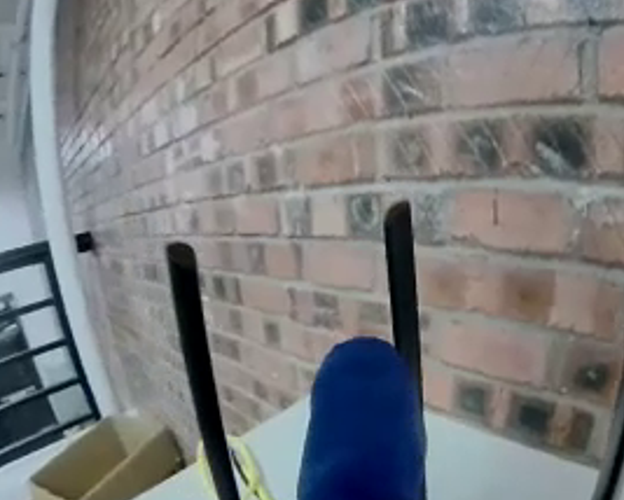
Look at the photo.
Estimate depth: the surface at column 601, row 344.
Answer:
221 millimetres
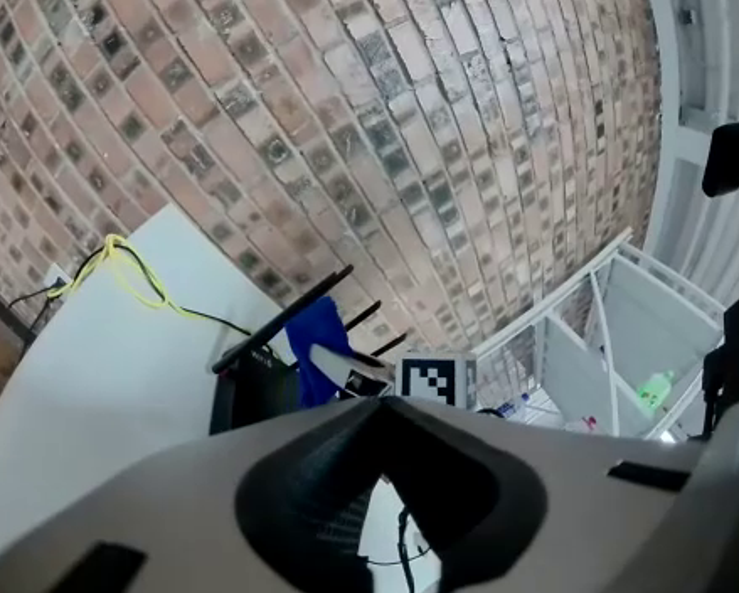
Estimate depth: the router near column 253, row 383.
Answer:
318 millimetres
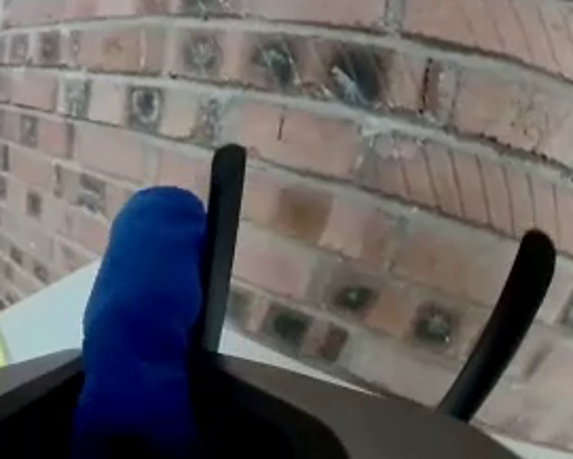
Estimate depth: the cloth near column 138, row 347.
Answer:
76 millimetres
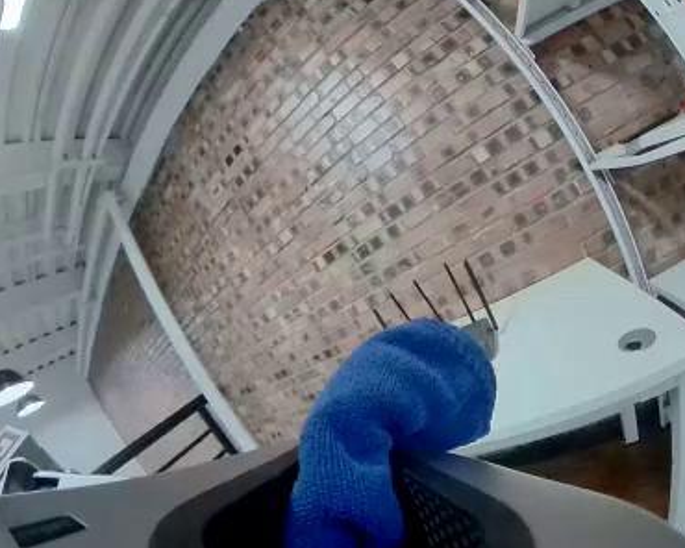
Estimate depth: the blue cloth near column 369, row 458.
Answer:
74 millimetres
